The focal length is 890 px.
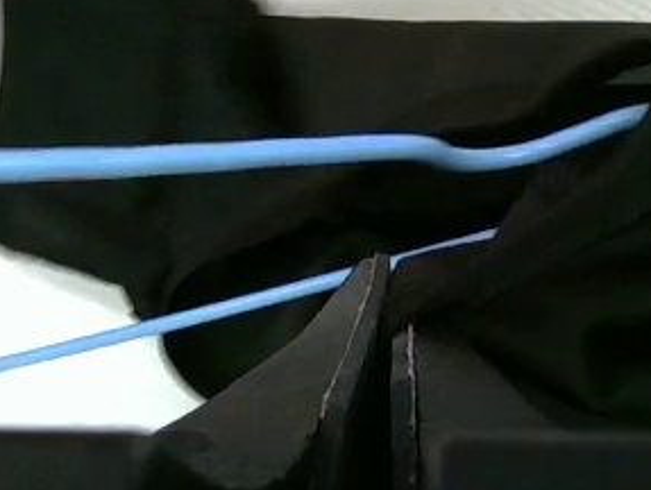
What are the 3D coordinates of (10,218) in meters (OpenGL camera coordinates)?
(-0.127, 0.011, -0.377)

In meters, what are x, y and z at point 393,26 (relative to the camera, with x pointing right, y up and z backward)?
(0.026, 0.084, -0.336)

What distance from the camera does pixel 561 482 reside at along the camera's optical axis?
32mm

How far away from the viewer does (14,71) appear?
380mm

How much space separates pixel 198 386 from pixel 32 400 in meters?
0.09

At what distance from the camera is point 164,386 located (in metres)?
0.39

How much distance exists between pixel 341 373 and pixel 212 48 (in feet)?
0.94

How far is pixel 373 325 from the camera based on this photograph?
0.11m

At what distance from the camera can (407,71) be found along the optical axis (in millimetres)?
325

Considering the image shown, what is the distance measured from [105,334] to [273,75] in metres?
0.13

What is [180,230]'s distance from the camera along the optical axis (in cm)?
36.8

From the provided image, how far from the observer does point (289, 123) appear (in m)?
0.35

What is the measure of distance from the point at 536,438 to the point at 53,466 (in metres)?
0.02

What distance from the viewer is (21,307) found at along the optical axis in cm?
40.9
